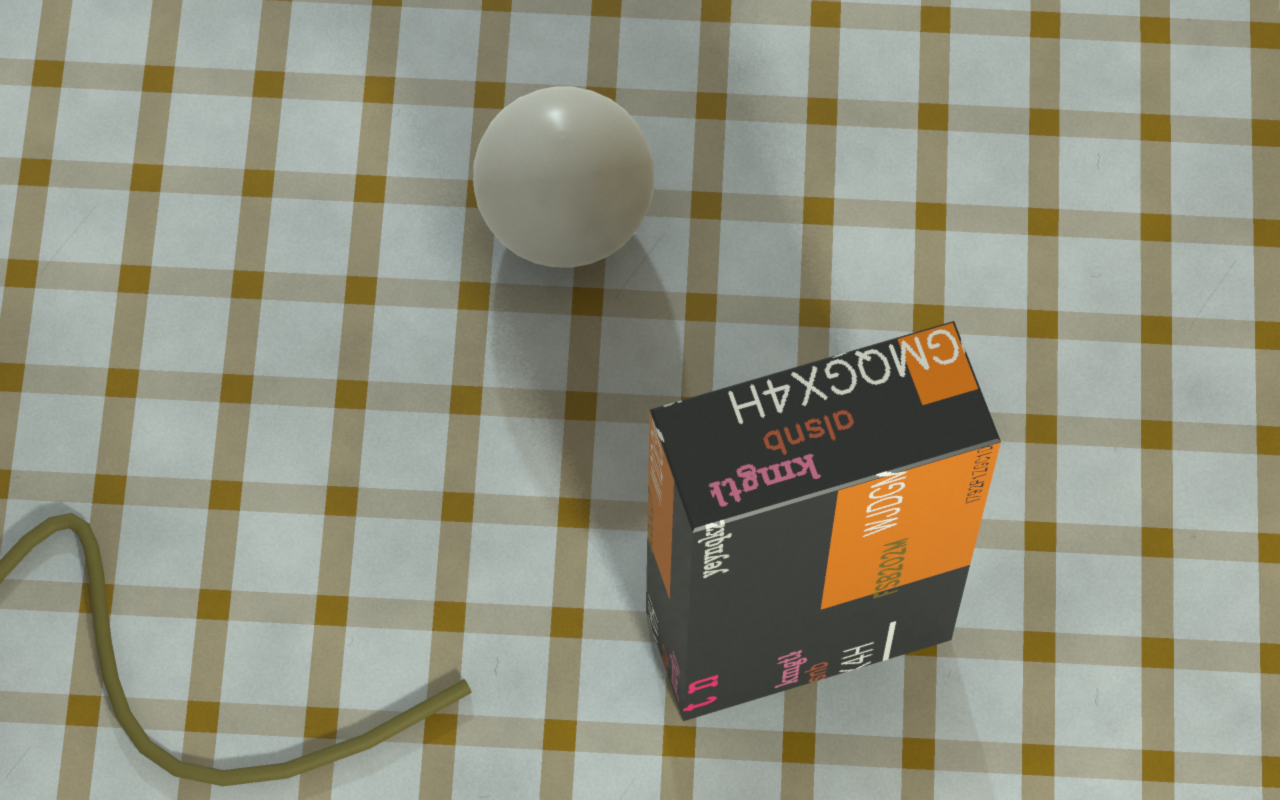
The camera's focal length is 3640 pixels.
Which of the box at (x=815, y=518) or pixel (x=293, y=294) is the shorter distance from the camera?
the box at (x=815, y=518)
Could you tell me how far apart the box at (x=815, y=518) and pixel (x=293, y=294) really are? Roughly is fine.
0.25m
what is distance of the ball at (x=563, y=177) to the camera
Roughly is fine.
1.11m
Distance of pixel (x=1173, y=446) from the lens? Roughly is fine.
1.14m
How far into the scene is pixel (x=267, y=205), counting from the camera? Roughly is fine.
1.17m
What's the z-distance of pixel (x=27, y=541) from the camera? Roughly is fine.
1.12m
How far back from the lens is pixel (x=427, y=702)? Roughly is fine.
1.10m
